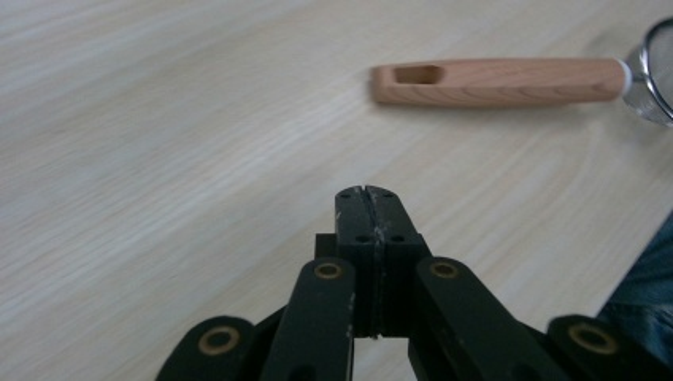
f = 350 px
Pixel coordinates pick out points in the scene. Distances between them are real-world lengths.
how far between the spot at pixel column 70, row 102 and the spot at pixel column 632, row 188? 40.3 cm
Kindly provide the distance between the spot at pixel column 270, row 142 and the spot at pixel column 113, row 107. 9.6 cm
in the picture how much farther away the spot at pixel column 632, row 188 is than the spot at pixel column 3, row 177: 8.7 cm
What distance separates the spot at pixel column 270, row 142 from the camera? 22.0 cm
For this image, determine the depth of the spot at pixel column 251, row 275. 19.7 cm
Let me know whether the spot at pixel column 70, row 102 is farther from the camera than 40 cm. no
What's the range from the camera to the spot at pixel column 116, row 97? 20.9 cm
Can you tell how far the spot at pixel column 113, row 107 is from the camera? 20.7 cm
